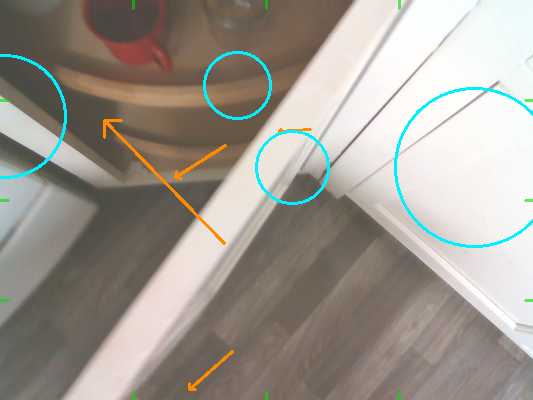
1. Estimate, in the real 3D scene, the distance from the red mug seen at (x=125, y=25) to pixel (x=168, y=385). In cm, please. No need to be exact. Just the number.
73
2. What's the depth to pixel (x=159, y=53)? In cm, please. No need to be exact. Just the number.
60
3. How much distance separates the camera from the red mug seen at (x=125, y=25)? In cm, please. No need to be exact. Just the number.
61
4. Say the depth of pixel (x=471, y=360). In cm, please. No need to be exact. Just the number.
105
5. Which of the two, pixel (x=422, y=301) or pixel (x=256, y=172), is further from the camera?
pixel (x=422, y=301)
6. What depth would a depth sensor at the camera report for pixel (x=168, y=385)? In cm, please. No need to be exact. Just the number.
103
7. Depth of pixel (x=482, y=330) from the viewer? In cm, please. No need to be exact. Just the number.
105
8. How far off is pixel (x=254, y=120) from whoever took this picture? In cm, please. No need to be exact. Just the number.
92
